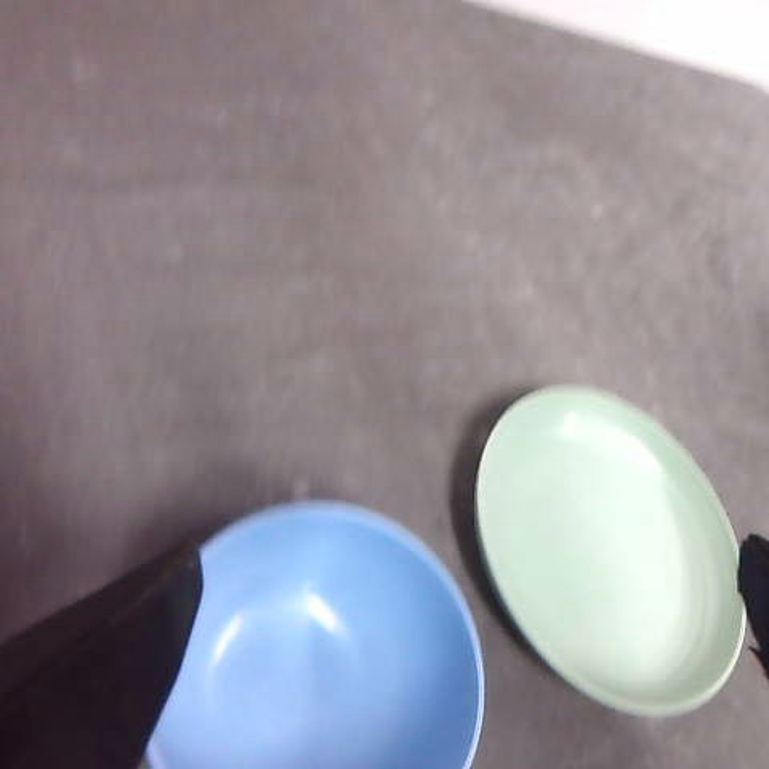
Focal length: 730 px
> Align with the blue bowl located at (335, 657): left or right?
Confirmed: left.
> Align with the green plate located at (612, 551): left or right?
Confirmed: right.
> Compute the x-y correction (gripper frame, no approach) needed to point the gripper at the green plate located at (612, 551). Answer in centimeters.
Move the gripper 8.6 centimeters right and 18.6 centimeters down.
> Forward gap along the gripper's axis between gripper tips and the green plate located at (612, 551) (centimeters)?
Around 28.5 centimeters to go.
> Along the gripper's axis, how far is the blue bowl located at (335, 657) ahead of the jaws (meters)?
Around 0.167 meters forward.
